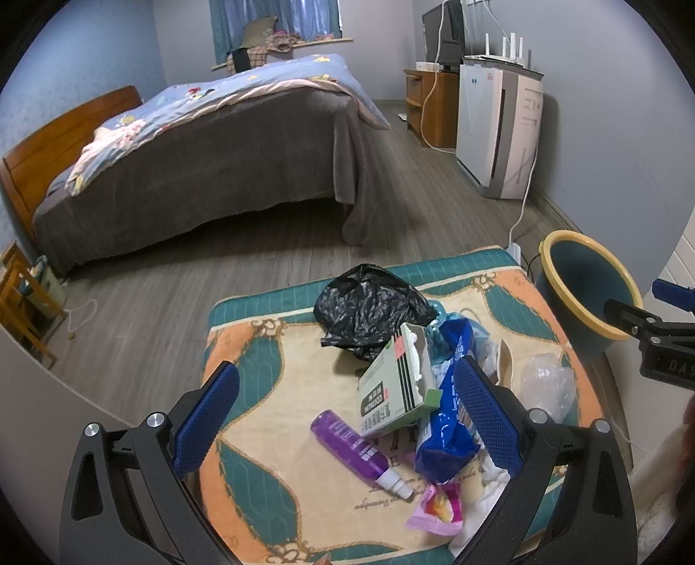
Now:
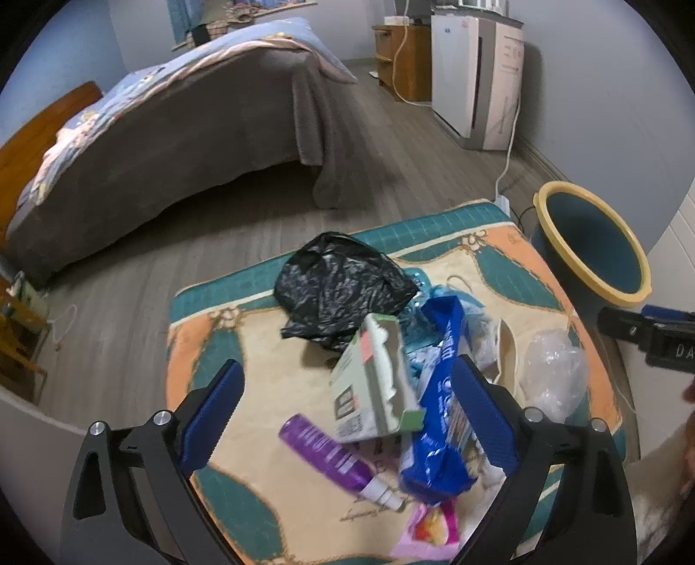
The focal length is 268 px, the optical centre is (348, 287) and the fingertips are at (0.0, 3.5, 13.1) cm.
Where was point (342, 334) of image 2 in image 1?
[373, 346]
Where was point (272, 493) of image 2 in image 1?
[295, 481]
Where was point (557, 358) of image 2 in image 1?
[547, 375]
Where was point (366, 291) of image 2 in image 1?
[395, 314]
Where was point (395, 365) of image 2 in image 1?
[421, 361]
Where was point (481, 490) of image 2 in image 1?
[481, 487]
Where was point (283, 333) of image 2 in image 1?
[322, 342]
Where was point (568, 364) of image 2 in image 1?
[557, 380]
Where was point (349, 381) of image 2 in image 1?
[379, 379]
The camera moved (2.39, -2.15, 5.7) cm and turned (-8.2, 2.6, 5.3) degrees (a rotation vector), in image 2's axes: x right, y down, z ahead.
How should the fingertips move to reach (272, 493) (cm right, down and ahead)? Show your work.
In image 1: (295, 481)
Lens distortion: too large to triangulate
Depth ≈ 19.3 cm
Right of the camera ≈ -7.3 cm
Down from the camera ≈ 19.8 cm
From the fingertips = (right, down, depth) - fingertips = (-7.3, 19.8, 19.3) - (0.0, 3.5, 13.1) = (-7.3, 16.3, 6.2) cm
Between the fingers? no
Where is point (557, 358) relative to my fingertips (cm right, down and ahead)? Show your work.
In image 1: (547, 375)
Lens distortion: large, but it has little effect on this depth
Corrected for the turn = (547, 375) rotated by (8.2, -2.6, -5.3) degrees = (528, 315)
Shift in y = 315 - 358 = -43 px
Pixels from centre = 315 - 287 = 28 px
Depth = (focal length * move down - pixels from centre * move ahead) / shift = (268 * (-2.15) - 28 * 5.7) / (-43) = (-576.2 - 159.6) / (-43) = -735.8 / (-43) = 17.1 cm
Right of the camera ≈ 17.9 cm
Down from the camera ≈ 6.1 cm
From the fingertips = (right, down, depth) - fingertips = (17.9, 6.1, 17.1) - (0.0, 3.5, 13.1) = (17.9, 2.6, 4.0) cm
Between the fingers? no
